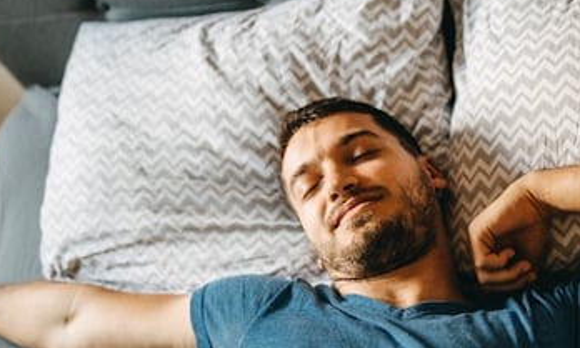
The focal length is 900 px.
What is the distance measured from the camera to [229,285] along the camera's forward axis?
1337 millimetres

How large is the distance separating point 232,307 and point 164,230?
25 centimetres

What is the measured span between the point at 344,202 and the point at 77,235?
20.3 inches

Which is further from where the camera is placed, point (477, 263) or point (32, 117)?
point (32, 117)

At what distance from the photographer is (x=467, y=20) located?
1413mm

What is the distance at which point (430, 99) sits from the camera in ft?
4.64

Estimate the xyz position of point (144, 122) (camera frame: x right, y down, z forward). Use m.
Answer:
(-0.24, -0.09, 1.54)

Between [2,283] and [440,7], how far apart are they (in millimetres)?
904

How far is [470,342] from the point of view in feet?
3.71

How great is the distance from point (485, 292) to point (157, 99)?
2.13ft

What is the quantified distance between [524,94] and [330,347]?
1.49 feet

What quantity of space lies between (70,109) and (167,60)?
8.3 inches

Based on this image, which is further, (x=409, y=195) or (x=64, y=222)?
(x=64, y=222)

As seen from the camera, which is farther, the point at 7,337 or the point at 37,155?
the point at 37,155

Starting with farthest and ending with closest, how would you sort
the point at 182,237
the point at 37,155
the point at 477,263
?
the point at 37,155
the point at 182,237
the point at 477,263

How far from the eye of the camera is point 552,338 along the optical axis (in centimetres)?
111

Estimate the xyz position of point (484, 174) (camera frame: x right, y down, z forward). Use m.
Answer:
(0.28, 0.00, 1.29)

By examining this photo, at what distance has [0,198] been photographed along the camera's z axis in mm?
1789

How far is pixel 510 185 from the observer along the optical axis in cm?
123

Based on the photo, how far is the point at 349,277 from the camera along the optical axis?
1.30 metres

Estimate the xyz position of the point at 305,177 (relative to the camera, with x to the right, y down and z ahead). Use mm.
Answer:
(25, 5, 1342)

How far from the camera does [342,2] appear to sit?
4.80 feet

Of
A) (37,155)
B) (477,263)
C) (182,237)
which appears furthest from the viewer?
(37,155)
